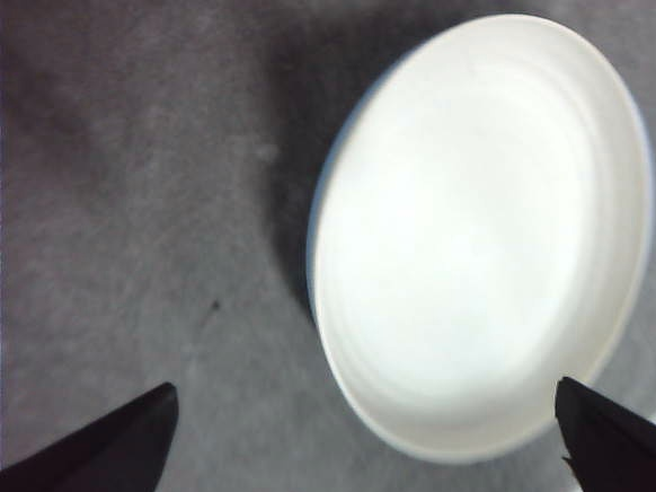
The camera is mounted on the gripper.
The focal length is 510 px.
Does the white plate seen at (479,234) lie left or right of the jaws?
Right
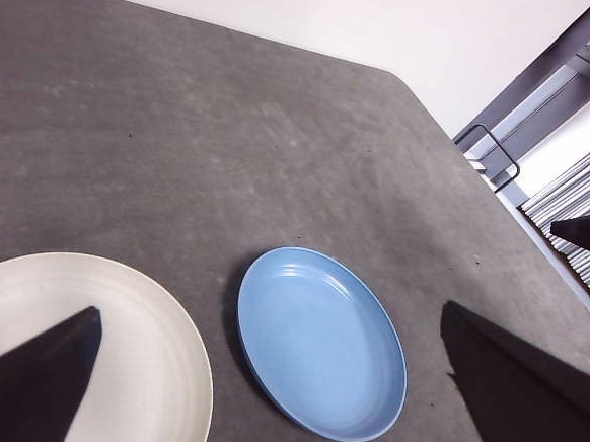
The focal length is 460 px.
Does the blue plate seen at (322,350) lie left or right of the jaws?
Right
